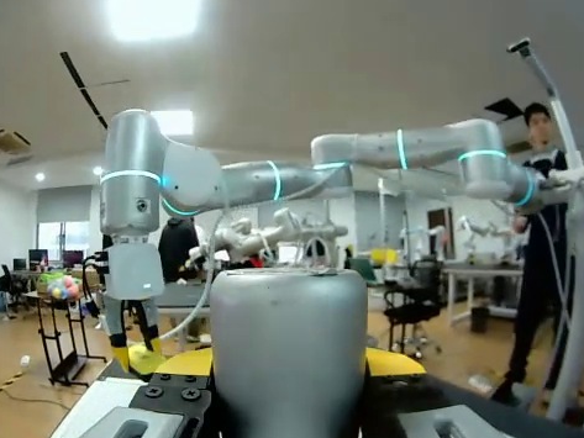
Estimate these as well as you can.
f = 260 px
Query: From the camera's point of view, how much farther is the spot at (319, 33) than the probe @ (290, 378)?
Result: 1.61 m.
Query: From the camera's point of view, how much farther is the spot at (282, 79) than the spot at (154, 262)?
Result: 1.96 m.
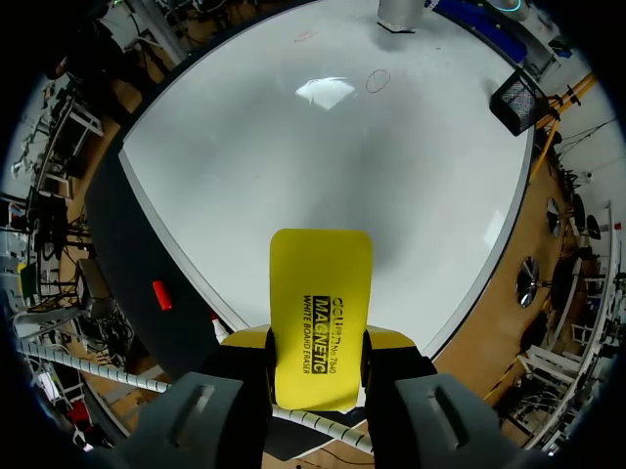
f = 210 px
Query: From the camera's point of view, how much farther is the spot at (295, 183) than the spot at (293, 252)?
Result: 0.11 m.
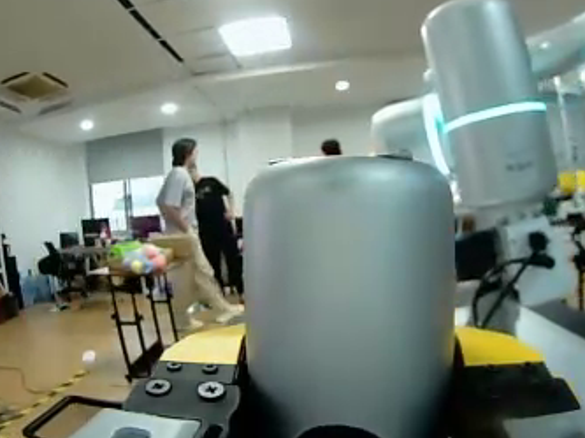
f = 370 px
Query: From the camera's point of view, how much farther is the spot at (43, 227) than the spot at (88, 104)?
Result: 0.64 m.
